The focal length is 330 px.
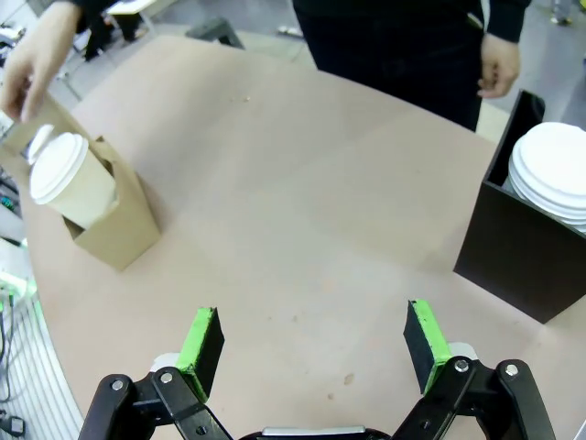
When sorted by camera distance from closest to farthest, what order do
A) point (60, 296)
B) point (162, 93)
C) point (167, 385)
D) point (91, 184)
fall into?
point (167, 385) → point (91, 184) → point (60, 296) → point (162, 93)

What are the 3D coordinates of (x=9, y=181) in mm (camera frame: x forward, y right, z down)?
(1658, -1922, -308)

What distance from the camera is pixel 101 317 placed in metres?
0.389

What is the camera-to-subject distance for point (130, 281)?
40.2 cm

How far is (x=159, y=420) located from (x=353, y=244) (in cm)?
27.4

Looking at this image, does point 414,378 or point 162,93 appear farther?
point 162,93

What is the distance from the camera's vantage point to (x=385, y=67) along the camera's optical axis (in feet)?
1.598

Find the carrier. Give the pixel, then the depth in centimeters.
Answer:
[124, 230], 37.9 centimeters

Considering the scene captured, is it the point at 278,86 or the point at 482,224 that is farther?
the point at 278,86

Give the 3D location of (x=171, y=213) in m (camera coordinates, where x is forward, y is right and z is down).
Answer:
(0.438, -0.167, -0.020)

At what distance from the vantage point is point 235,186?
42.6 cm

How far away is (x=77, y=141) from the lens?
0.311m

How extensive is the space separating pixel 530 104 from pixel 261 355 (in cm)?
33.3

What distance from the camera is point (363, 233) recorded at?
34.1 centimetres

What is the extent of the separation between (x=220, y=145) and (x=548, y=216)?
16.81 inches

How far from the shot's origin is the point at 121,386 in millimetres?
85

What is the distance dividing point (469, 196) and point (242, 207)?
0.265 m

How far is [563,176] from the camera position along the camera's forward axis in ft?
0.541
